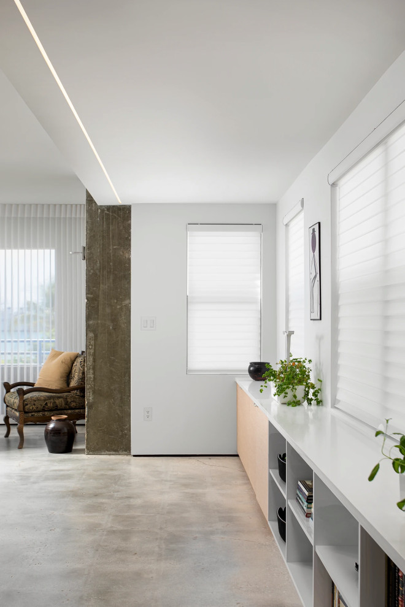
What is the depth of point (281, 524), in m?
2.947
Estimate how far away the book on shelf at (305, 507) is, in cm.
244.7
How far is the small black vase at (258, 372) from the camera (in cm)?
470.3
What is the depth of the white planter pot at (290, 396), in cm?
348.0
